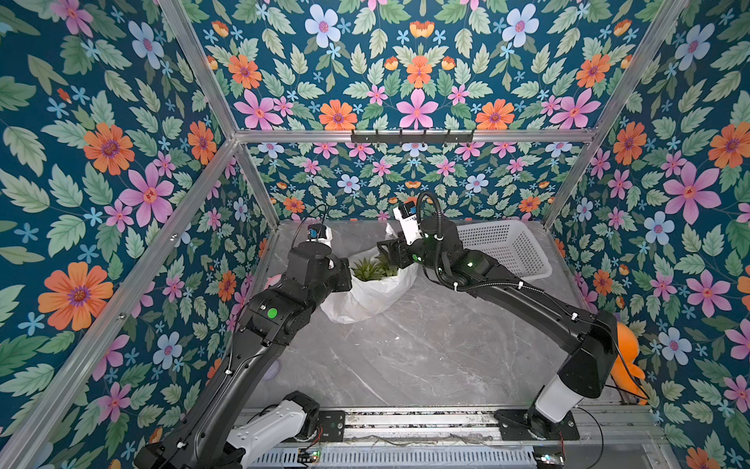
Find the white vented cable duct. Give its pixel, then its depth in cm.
(488, 457), 71.2 cm
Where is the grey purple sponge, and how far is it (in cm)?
(274, 370), 82.2 cm
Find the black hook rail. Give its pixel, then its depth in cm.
(376, 137), 93.9 cm
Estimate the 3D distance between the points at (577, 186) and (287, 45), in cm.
106.6
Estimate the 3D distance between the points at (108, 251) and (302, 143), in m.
0.612
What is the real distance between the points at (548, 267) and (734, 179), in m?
0.463
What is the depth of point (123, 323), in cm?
54.6
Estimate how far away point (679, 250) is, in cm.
69.8
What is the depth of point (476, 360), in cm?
86.4
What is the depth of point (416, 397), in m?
0.802
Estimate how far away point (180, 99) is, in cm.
74.3
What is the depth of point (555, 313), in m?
0.467
